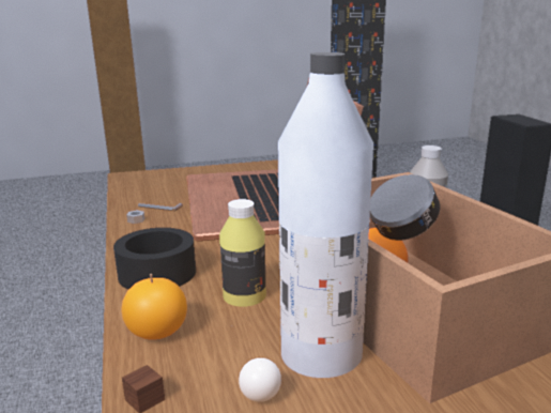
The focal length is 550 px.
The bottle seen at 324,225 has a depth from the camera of 49.1 cm.
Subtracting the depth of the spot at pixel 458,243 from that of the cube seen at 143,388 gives -20.5 cm.
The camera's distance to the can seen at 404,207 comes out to 64.7 cm.
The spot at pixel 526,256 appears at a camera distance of 61.0 cm.
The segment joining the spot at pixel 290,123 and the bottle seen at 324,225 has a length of 9.6 cm.
